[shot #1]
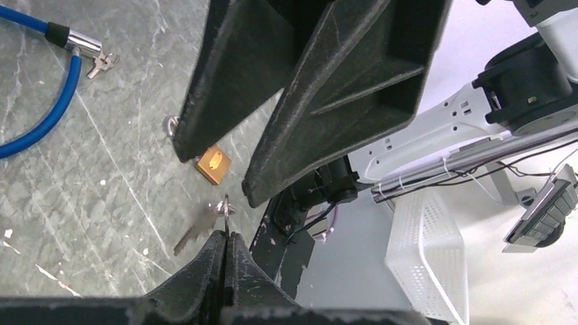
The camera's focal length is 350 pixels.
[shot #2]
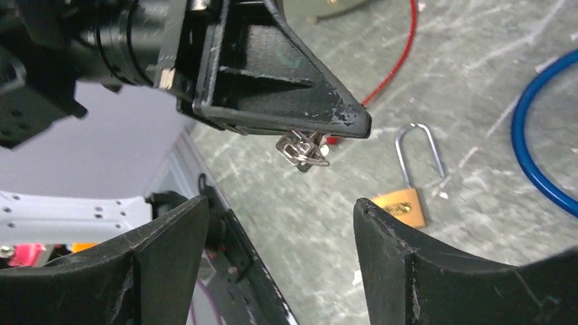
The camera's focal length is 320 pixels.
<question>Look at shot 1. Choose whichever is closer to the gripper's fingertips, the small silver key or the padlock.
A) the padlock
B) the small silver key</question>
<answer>B</answer>
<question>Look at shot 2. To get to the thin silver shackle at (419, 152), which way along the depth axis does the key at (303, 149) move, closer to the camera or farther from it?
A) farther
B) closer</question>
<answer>A</answer>
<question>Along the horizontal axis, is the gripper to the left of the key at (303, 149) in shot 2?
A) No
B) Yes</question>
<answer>B</answer>
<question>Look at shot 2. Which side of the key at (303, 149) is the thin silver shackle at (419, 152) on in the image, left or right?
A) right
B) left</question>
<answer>A</answer>
